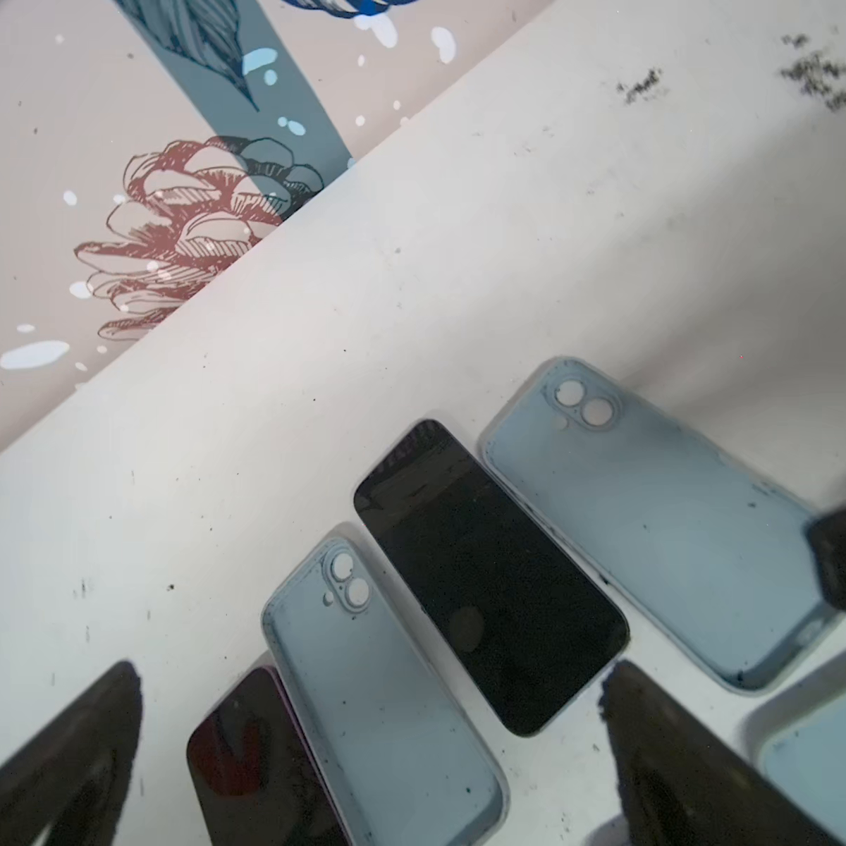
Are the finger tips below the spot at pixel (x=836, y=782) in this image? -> No.
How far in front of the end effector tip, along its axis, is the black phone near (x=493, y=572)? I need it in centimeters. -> 12.1cm.
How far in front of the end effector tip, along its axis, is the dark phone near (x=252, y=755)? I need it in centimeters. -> 9.3cm.
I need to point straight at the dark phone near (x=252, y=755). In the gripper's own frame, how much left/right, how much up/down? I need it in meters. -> Left: 0.061m; down: 0.184m.
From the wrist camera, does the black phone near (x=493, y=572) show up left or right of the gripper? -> Right.
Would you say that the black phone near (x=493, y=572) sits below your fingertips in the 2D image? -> No.
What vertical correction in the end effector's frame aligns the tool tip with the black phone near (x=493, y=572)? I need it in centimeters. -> Down: 8.9cm.
